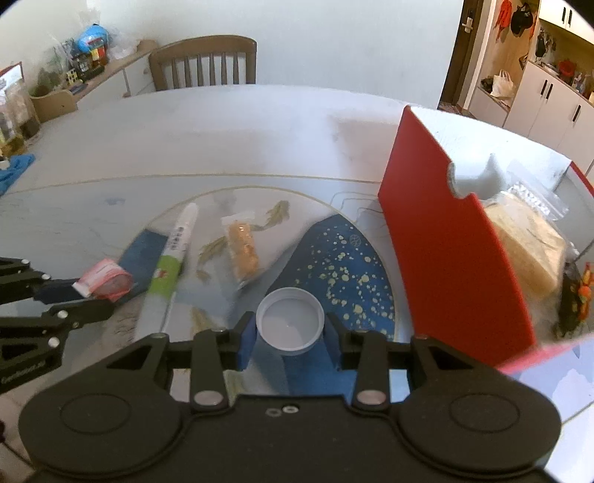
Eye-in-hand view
| the point at <127, 234> depth | 24 cm |
| which nearer the point at <498, 175> vs the point at <177, 151> | The point at <498, 175> |
| depth margin the point at <226, 186> over the point at <207, 239> | 4 cm |
| the point at <452, 130> distance from viewpoint | 20 cm |
| viewer distance to the point at <516, 353> | 8 cm |
| distance between the point at <127, 234> and the point at <452, 130> | 32 cm |
